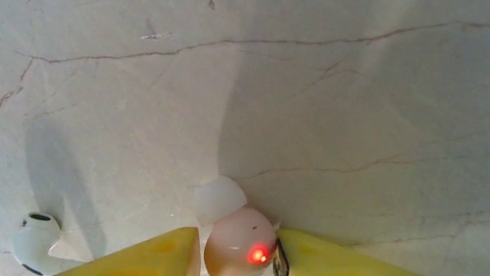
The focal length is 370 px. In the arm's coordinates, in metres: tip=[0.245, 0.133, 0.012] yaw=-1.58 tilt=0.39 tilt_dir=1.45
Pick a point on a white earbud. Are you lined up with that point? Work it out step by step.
White earbud: pixel (38, 236)
Spot straight below the gripper: (237, 248)
Offset right in the picture ≈ -0.070 m
Offset up in the picture ≈ -0.018 m (measured parallel to the ground, though from here the point appears above the landing spot)
Picture right, in the arm's axes = (cos(yaw), sin(yaw)) = (cos(-1.58), sin(-1.58)) = (-0.009, -1.000)
Picture up, in the arm's axes = (-sin(yaw), cos(yaw)) = (1.000, -0.009)
Move = offset right × picture right + offset up × picture up = -0.070 × (-0.009, -1.000) + (-0.018) × (1.000, -0.009) = (-0.017, 0.070) m
Target = tip + move = (0.245, 0.133) + (-0.017, 0.070) = (0.228, 0.203) m
Length of the move = √((-0.017)² + 0.070²) = 0.072 m
Lined up (within 0.02 m)? 0.072 ≥ 0.02, so no
